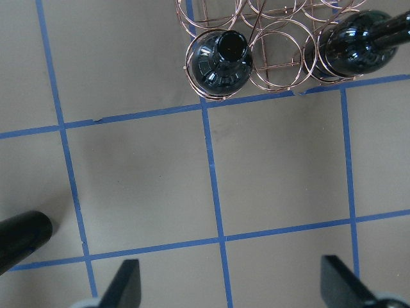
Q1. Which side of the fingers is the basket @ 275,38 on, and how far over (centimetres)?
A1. 10.1 cm right

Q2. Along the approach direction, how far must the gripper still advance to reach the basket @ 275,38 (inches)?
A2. 13.9 in

